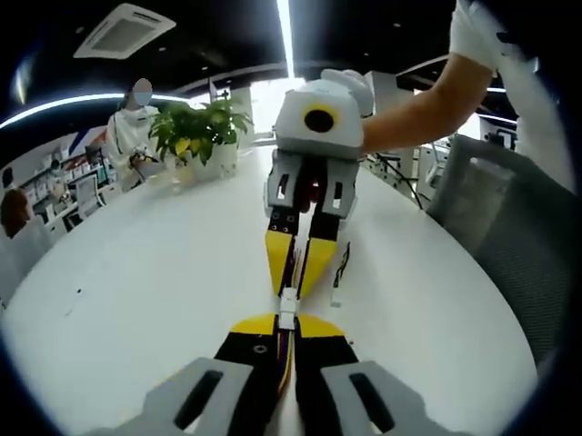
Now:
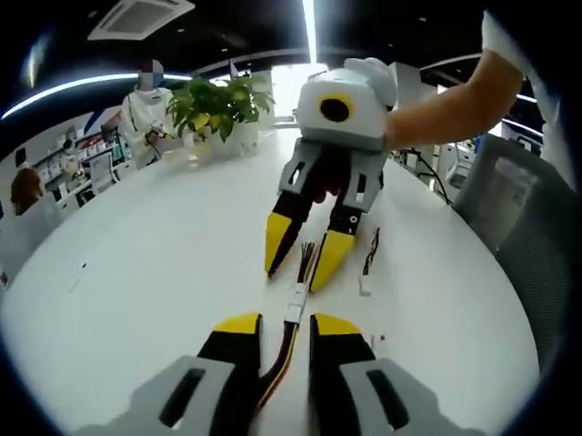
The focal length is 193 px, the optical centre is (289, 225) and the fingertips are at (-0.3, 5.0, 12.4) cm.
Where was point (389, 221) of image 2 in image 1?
[364, 228]
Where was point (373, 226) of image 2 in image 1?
[345, 240]
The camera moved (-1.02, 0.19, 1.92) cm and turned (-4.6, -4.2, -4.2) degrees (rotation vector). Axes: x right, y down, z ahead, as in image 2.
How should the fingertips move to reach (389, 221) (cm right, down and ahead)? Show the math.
Same point in image 1: (364, 228)
Lens distortion: too large to triangulate
Estimated depth ≈ 22.6 cm
Right of the camera ≈ 13.1 cm
Down from the camera ≈ -0.6 cm
From the fingertips = (right, down, depth) − fingertips = (13.1, -0.6, 22.6) − (-0.3, 5.0, 12.4) = (13.4, -5.6, 10.2) cm
Would the fingertips close on that exact spot? no
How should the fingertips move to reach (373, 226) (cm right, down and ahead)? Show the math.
Same point in image 1: (345, 240)
Lens distortion: too large to triangulate
Estimated depth ≈ 21.8 cm
Right of the camera ≈ 10.2 cm
Down from the camera ≈ 0.1 cm
From the fingertips = (right, down, depth) − fingertips = (10.2, 0.1, 21.8) − (-0.3, 5.0, 12.4) = (10.5, -4.9, 9.4) cm
Would the fingertips close on that exact spot? no
